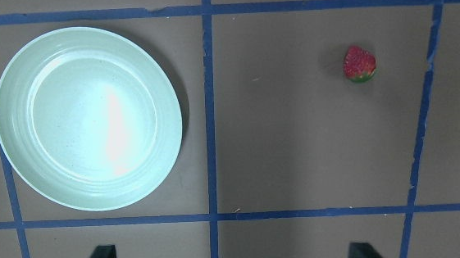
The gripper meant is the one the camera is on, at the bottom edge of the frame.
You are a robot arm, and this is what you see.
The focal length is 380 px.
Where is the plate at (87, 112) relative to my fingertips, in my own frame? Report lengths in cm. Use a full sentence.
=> Seen from the gripper's frame, the fingertips reach the plate by moving 14.7 centimetres left, 3.3 centimetres up and 27.3 centimetres forward.
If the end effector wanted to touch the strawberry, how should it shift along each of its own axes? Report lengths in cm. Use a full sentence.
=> I can touch the strawberry with my fingertips by moving 14.1 centimetres right, 8.7 centimetres up and 25.5 centimetres forward.
